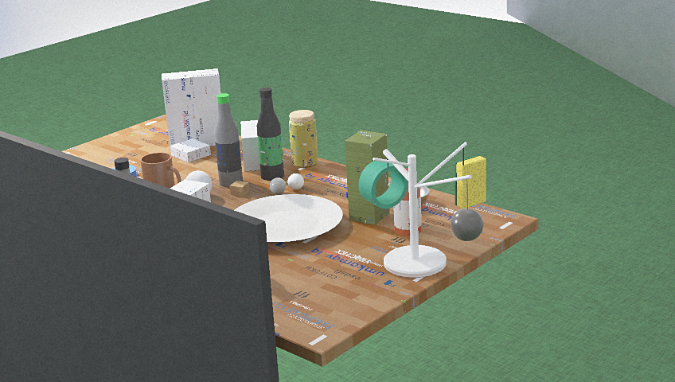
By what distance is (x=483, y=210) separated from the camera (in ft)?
8.41

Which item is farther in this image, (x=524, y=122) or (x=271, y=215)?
(x=524, y=122)

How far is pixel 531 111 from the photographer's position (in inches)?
225.88

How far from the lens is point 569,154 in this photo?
5.15m

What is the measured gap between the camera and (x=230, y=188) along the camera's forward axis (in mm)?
2718

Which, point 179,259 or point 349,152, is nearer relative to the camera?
point 179,259

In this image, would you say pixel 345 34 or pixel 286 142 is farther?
pixel 345 34

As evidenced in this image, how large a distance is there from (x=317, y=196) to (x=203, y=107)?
1.796 ft

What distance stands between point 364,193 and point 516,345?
1.47 meters

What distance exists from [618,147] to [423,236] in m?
2.98

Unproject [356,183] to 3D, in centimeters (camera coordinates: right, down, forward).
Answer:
(4.2, -1.7, 250.2)

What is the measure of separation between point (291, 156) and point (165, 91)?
39.7cm

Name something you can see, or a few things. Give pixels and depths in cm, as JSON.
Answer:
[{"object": "sponge", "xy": [474, 183], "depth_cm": 235.4}]

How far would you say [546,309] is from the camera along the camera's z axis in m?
3.83

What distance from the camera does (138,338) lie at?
2159 millimetres

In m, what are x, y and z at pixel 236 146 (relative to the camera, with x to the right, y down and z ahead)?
(-0.248, -0.111, 2.740)

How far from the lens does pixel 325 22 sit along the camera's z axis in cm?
765.1

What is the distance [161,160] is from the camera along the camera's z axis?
273.8cm
